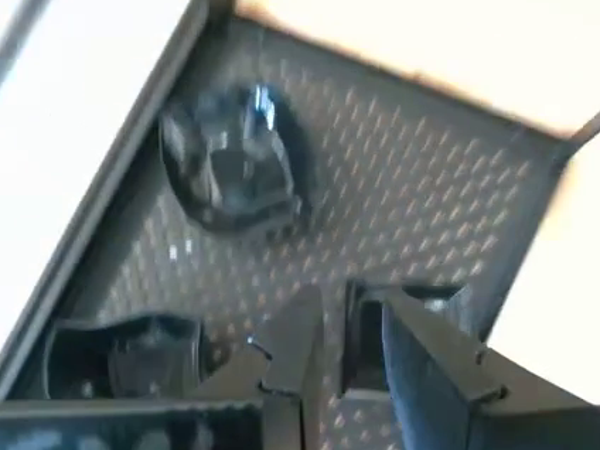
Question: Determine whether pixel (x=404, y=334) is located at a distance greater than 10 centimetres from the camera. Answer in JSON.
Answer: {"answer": false}

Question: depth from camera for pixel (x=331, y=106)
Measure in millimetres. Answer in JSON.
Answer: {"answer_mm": 286}

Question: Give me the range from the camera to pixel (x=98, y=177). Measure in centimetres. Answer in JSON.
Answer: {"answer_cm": 29}

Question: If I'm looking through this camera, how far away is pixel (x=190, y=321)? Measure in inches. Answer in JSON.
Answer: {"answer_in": 10}

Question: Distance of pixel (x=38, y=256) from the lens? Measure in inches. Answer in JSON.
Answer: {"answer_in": 11}

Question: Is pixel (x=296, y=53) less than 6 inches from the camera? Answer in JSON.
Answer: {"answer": false}

